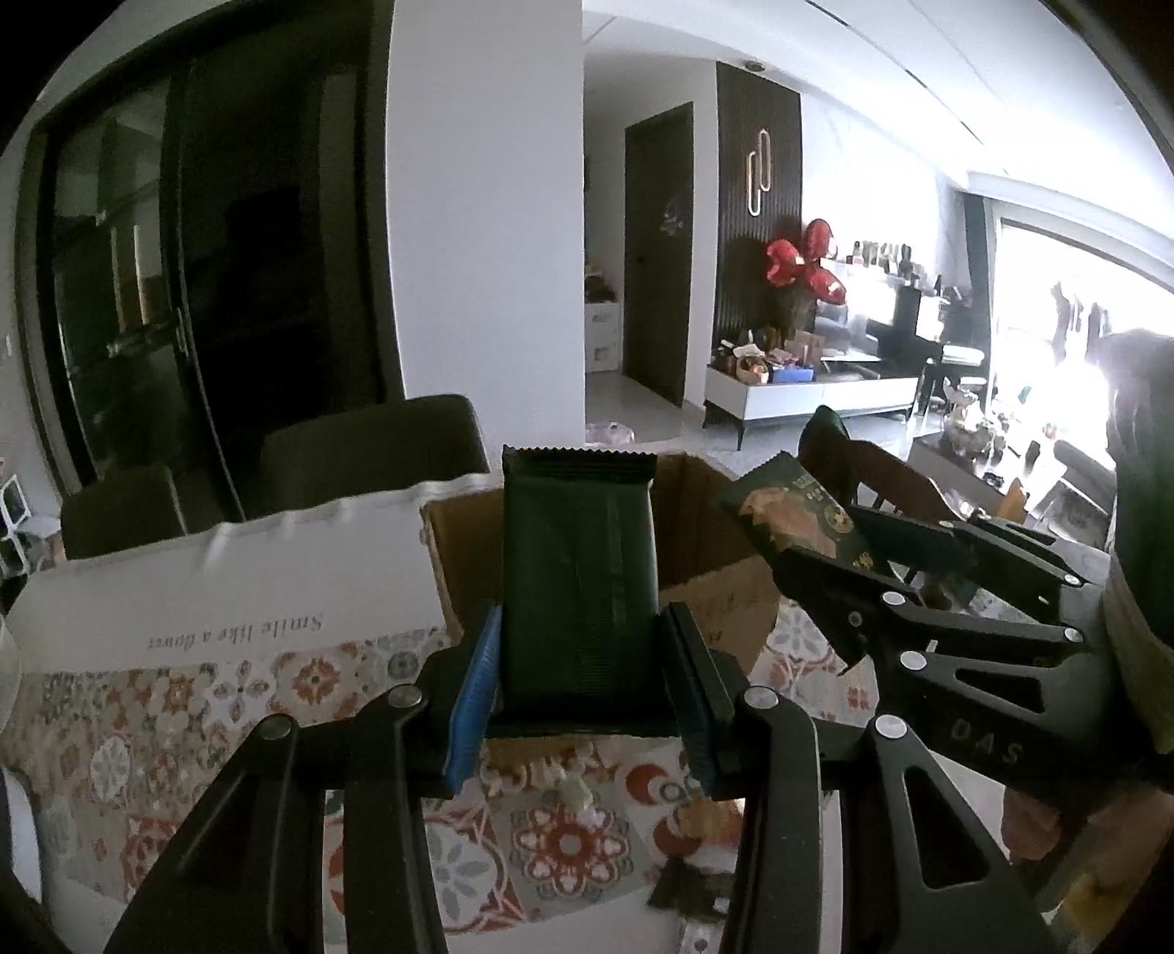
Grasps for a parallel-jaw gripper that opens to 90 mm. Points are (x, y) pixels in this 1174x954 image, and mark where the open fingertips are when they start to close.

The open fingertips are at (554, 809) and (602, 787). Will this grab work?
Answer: Yes

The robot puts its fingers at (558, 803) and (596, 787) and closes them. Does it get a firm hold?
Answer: Yes

